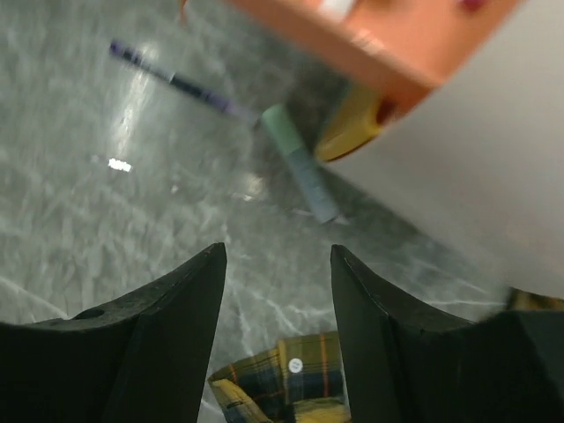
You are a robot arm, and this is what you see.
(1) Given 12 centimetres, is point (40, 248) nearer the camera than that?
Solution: No.
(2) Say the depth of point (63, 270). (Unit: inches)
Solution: 11.5 inches.
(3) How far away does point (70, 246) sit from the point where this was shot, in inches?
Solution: 11.5 inches.
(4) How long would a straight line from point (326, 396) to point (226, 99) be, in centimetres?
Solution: 29.1 centimetres.
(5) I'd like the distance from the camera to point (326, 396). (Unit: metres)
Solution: 0.317 metres.
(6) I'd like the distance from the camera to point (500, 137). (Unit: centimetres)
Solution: 14.0 centimetres.
